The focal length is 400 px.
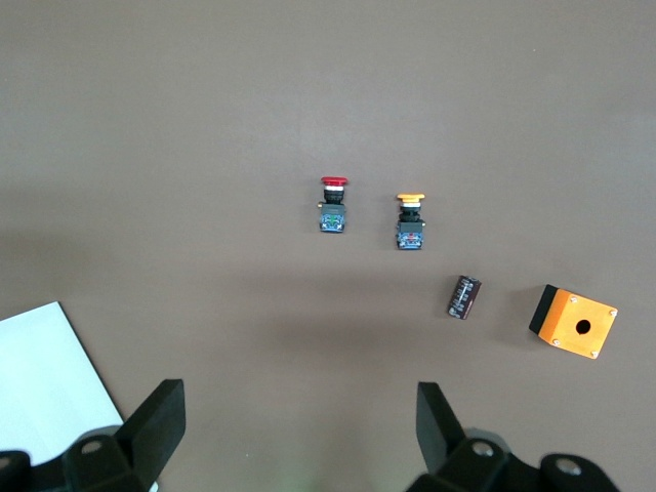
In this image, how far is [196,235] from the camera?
603 mm

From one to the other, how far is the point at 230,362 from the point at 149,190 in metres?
0.295

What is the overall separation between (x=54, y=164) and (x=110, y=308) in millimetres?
233

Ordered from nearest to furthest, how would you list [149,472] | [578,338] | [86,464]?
[86,464] < [149,472] < [578,338]

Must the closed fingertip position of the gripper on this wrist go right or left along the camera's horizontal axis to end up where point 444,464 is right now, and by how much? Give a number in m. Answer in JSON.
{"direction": "right", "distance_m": 0.040}

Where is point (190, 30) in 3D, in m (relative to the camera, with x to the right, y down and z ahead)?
(-0.200, -0.309, 0.559)

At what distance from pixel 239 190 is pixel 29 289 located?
376 mm

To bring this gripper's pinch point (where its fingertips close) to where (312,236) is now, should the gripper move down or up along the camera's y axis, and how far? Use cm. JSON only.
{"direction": "up", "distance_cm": 7.7}

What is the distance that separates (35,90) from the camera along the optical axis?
577mm

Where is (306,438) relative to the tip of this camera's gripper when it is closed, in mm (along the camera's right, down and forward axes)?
(-28, 254, 487)

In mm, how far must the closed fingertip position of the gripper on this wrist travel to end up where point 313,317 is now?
458

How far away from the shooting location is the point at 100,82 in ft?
1.878

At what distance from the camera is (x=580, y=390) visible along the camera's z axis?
2.055ft

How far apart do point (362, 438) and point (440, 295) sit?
269 millimetres

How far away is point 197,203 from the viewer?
23.46 inches

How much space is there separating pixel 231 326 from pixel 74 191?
12.40 inches

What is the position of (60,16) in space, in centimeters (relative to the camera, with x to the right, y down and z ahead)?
(-38.4, -32.9, 56.1)

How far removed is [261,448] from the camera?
655mm

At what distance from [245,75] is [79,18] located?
24.9cm

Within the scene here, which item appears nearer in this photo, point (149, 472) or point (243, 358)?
point (149, 472)

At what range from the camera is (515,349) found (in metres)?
0.619

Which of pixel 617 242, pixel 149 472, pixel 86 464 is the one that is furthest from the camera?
pixel 617 242

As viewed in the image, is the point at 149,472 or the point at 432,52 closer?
the point at 149,472

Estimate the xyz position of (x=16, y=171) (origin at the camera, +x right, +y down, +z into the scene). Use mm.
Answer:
(-476, -115, 596)

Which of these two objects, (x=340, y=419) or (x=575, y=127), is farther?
(x=340, y=419)

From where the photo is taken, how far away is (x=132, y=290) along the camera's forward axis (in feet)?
2.032

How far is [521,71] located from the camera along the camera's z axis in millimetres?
556
